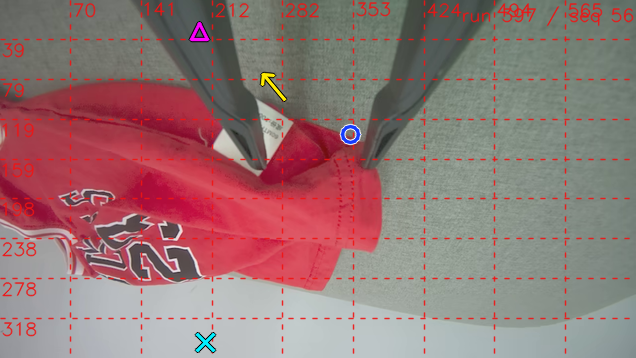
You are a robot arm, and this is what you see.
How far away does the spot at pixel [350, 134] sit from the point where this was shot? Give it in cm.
~12.6 centimetres.
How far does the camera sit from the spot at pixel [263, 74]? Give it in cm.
~11.5 centimetres.
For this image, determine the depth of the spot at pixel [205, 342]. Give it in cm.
~42.4 centimetres.
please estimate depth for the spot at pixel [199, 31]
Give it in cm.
~5.4 centimetres.
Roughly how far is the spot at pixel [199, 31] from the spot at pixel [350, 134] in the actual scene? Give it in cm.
~8.4 centimetres.
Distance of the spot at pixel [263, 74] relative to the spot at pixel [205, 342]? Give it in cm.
~49.2 centimetres.
